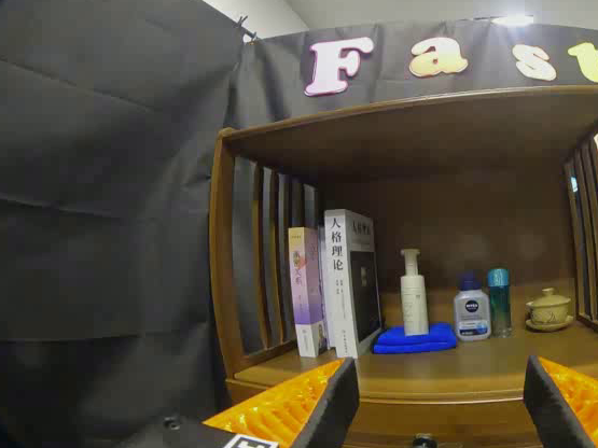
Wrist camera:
Operator: What distance separates the spot at pixel (559, 419) from the wooden cabinet at (439, 424)? I need it in centimeters. Round it.
Robot: The wooden cabinet at (439, 424) lies at a distance from the spot at pixel (559, 419) of about 30 cm.
Operator: Looking at this photo, what's the depth of the spot at pixel (558, 50)? I need it in centimeters. Round it.
Robot: The spot at pixel (558, 50) sits 118 cm from the camera.
Operator: For the log: distance between the spot at pixel (227, 32) and the spot at pixel (268, 443)? I need it in centimeters. Round it.
Robot: The spot at pixel (268, 443) lies at a distance from the spot at pixel (227, 32) of about 179 cm.
Operator: From the camera, how far is the spot at pixel (480, 78)? I need it in centimeters. Round it.
Robot: Measured from the camera, the spot at pixel (480, 78) is 127 cm away.
Operator: does the wooden cabinet at (439, 424) sit further than 20 cm away from the lens
Robot: Yes.
